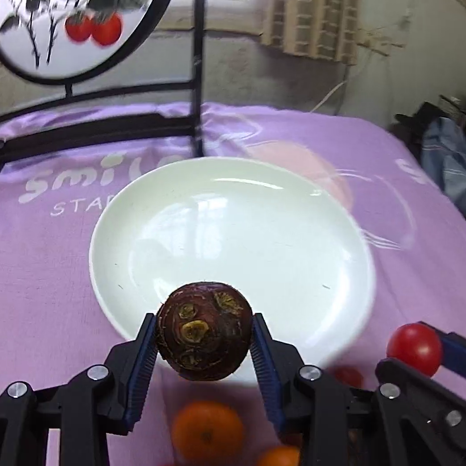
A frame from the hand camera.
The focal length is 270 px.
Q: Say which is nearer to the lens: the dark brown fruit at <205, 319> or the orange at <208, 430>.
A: Going with the dark brown fruit.
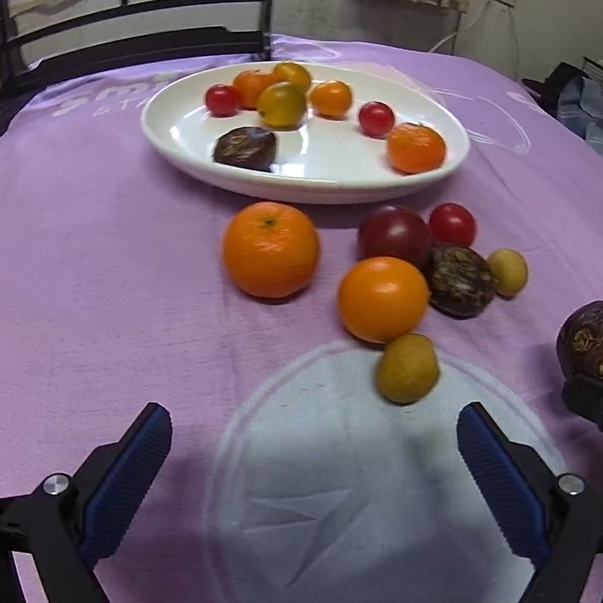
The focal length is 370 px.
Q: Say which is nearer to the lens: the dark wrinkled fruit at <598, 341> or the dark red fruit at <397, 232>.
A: Going with the dark wrinkled fruit.
